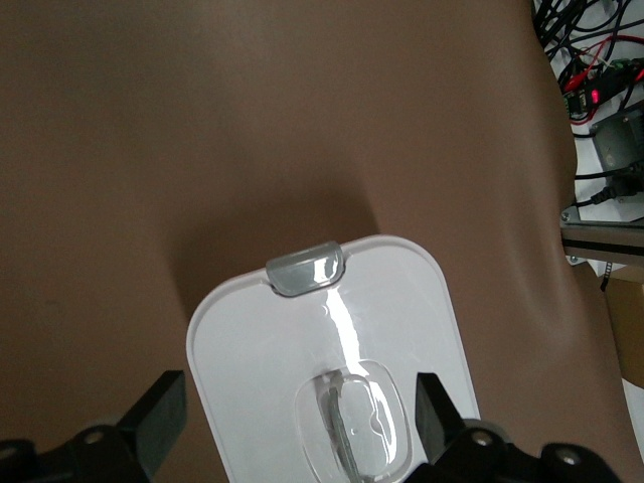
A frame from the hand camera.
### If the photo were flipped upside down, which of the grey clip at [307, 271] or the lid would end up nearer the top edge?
The lid.

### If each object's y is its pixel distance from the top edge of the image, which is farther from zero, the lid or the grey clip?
The lid.

